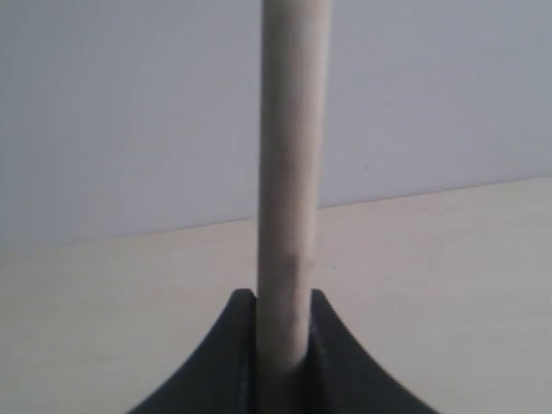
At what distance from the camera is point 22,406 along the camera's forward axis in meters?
0.394

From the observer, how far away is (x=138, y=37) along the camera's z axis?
0.490 metres

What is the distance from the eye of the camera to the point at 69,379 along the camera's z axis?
0.410 metres

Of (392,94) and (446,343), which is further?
(392,94)

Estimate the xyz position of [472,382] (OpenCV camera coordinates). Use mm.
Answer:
(131, 117, 316)

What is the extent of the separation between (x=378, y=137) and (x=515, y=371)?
0.898 feet

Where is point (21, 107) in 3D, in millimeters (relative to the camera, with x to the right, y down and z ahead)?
(-296, -116, 543)

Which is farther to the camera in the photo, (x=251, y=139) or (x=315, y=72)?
(x=251, y=139)

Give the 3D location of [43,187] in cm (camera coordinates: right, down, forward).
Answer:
(-29.4, -2.5, 59.4)

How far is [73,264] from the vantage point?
588 millimetres

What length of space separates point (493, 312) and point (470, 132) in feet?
0.699

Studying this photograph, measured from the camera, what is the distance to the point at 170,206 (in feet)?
1.942

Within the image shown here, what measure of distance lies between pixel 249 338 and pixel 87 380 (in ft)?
1.207

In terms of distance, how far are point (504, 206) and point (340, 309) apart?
0.216 metres

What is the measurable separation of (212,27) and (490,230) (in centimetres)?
34.3

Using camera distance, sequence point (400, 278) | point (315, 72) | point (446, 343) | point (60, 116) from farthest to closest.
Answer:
point (60, 116), point (400, 278), point (446, 343), point (315, 72)

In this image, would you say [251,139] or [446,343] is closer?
[446,343]

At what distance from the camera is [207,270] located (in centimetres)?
50.7

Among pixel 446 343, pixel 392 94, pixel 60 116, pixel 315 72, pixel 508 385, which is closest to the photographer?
pixel 315 72

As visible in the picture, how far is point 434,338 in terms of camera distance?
35.5 centimetres

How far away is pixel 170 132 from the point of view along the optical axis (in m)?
0.542

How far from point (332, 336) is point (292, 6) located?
0.200 ft

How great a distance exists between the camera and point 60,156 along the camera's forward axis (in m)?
0.570
